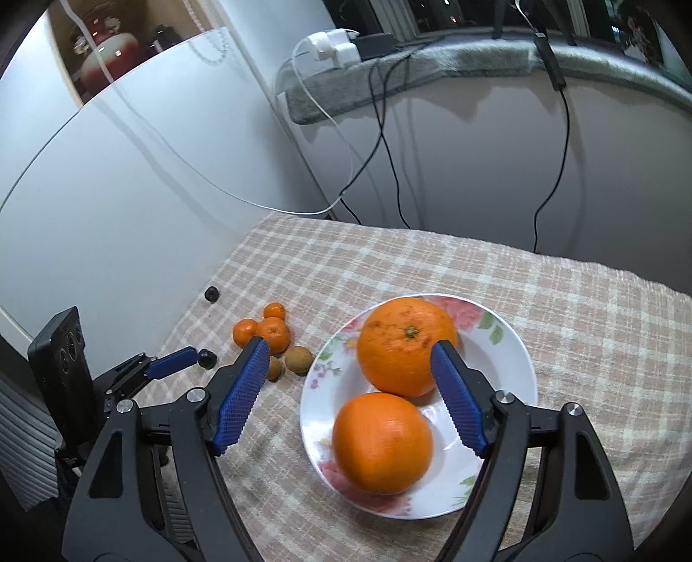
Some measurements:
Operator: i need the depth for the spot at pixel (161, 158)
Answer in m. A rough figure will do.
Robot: 0.32m
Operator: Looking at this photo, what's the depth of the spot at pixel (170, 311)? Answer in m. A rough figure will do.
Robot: 0.39m
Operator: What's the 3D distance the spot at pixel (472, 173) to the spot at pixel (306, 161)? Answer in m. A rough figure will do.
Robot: 0.35m
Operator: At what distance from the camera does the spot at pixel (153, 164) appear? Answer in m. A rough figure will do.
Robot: 0.31m
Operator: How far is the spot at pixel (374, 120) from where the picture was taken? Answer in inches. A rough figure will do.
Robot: 15in
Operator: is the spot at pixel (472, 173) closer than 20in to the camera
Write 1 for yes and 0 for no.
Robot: 1
